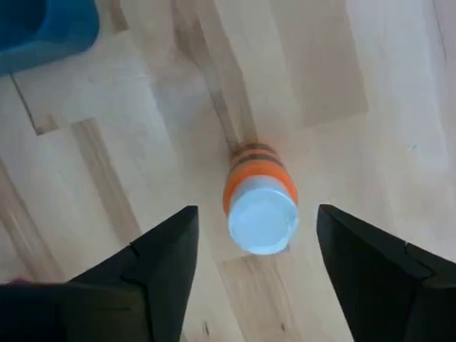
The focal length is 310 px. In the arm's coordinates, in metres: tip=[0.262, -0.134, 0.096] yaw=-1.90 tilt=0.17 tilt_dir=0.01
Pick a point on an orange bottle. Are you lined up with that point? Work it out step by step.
Orange bottle: pixel (259, 199)
Going straight down, the gripper lands at: (264, 215)
Error right in the picture: about -0.002 m
Error up in the picture: about 0.006 m
Picture right, in the arm's axes = (cos(yaw), sin(yaw)) = (cos(-1.90), sin(-1.90)) = (-0.323, -0.946)
Picture up, in the arm's axes = (-sin(yaw), cos(yaw)) = (0.946, -0.323)
Move = error right * picture right + error up * picture up = -0.002 * (-0.323, -0.946) + 0.006 * (0.946, -0.323) = (0.006, 0.000) m
Goal = tip + move = (0.262, -0.134) + (0.006, 0.000) = (0.268, -0.134) m
Distance to move = sqrt(0.006^2 + 0.000^2) = 0.006 m
Lined up (within 0.02 m)? 0.006 < 0.02, so yes
